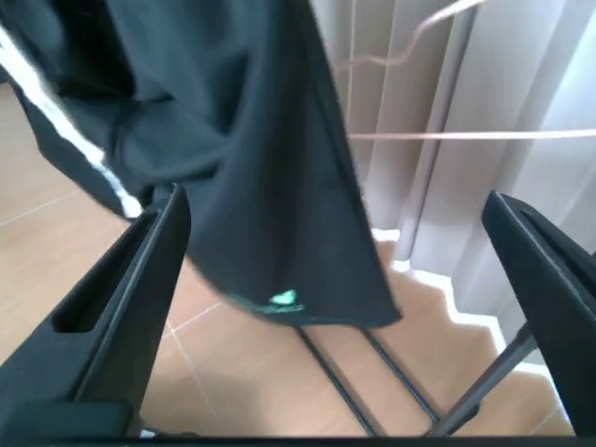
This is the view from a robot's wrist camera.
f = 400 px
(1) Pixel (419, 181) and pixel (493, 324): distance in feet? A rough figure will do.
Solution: About 2 ft.
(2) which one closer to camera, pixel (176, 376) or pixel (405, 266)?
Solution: The nearer one is pixel (176, 376).
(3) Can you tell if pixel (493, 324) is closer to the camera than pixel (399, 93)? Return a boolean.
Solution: false
